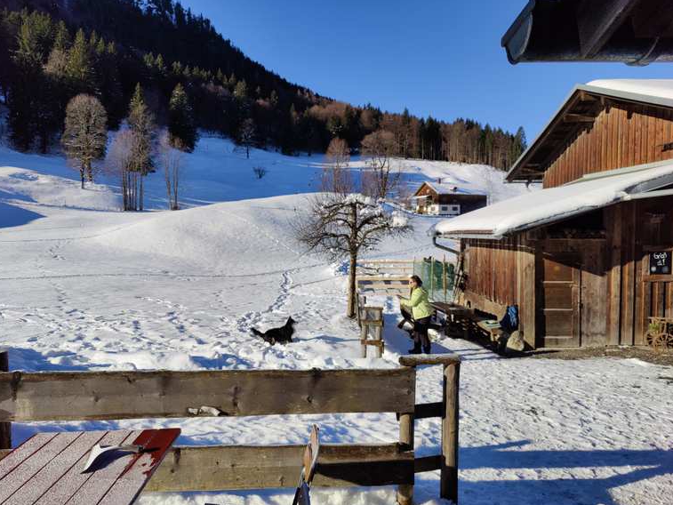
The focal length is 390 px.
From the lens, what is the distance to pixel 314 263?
28.0 meters

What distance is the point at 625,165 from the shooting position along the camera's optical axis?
35.8 feet

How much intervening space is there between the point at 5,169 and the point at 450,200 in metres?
53.7

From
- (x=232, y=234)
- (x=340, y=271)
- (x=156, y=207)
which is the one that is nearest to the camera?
(x=340, y=271)

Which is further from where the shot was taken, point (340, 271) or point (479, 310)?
point (340, 271)

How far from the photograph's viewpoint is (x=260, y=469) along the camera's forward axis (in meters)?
3.01

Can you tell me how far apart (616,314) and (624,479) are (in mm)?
7018

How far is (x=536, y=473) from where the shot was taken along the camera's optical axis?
13.6 ft

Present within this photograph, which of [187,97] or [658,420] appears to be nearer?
[658,420]

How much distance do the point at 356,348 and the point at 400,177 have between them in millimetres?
60207

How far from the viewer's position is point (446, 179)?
259ft

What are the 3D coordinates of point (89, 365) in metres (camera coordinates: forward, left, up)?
(7.47, 4.69, -2.15)

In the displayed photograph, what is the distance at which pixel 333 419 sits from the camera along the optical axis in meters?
5.51

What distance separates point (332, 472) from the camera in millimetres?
3035

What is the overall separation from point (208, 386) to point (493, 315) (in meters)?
10.6

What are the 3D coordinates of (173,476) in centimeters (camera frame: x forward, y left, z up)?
(299, 123, -170)

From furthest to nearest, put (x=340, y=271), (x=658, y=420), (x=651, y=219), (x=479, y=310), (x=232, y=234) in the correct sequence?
(x=232, y=234) → (x=340, y=271) → (x=479, y=310) → (x=651, y=219) → (x=658, y=420)

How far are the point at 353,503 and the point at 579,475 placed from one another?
8.47ft

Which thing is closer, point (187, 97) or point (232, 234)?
point (232, 234)

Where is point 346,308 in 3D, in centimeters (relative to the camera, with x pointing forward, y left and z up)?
(1538, -38, -220)

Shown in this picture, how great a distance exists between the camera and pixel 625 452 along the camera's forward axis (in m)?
4.62

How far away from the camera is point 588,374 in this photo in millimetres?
7724

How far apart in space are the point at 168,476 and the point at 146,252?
24514 mm
